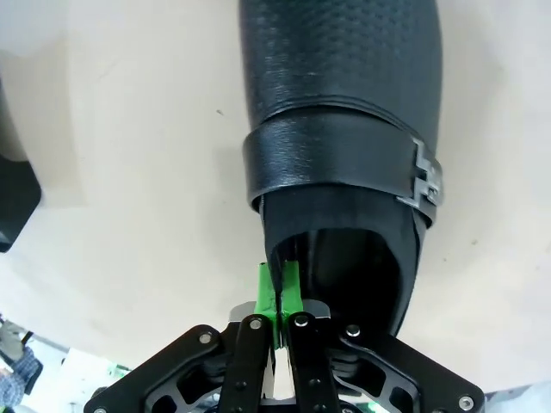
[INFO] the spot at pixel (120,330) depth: 361 mm
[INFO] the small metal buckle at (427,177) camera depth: 113 mm
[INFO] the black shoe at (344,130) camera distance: 103 mm
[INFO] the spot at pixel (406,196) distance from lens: 108 mm
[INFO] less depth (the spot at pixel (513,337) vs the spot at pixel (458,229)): the spot at pixel (458,229)
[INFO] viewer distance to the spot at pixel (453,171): 169 mm
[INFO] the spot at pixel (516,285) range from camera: 208 mm
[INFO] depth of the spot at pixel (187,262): 255 mm
